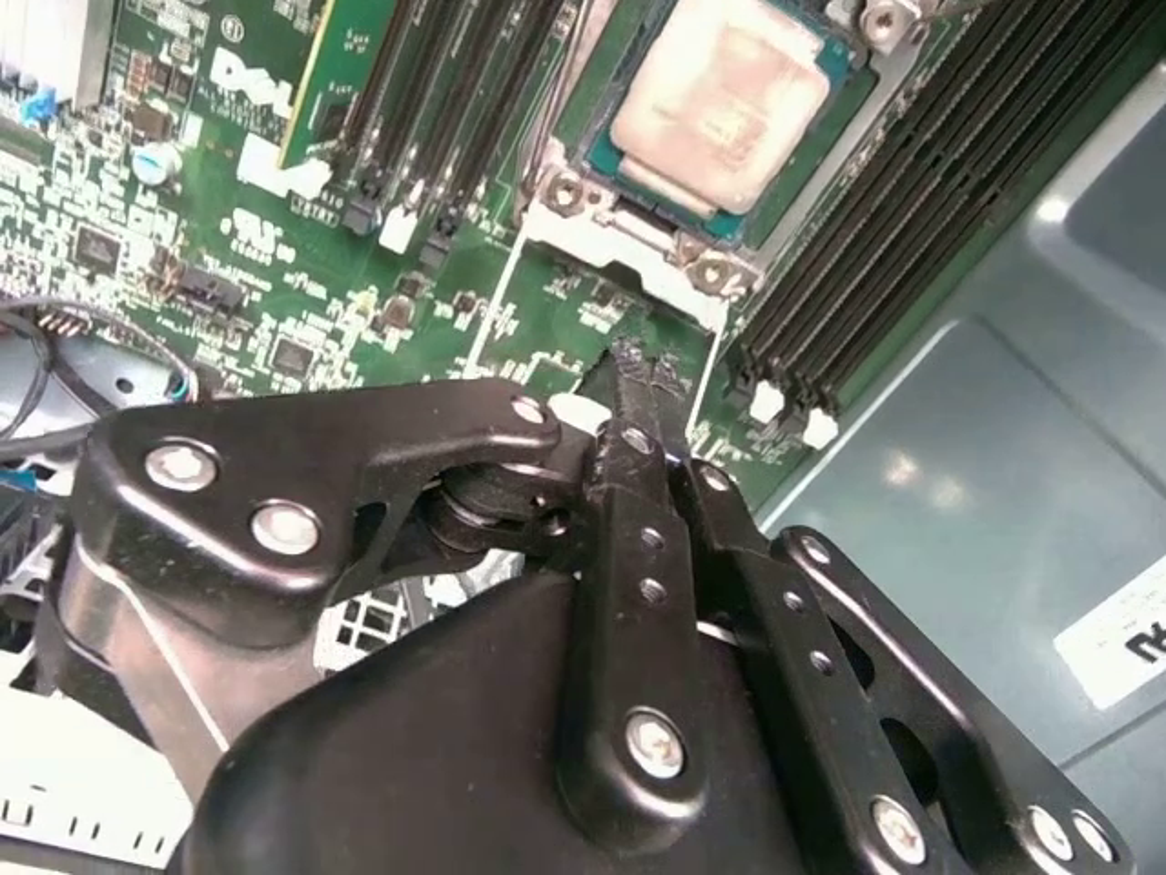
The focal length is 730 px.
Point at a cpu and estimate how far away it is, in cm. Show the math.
Location: (729, 101)
Endpoints: (649, 55), (796, 142)
Size in pixels = sqrt((796 - 649)^2 + (142 - 55)^2) = 171 px
Physical size: about 4.2 cm
Depth = focal length * physical size / size in pixels = 730 * 4.2 / 171 = 17.9 cm
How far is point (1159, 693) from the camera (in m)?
0.126
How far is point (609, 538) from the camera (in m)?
0.088
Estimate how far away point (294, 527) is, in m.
0.069
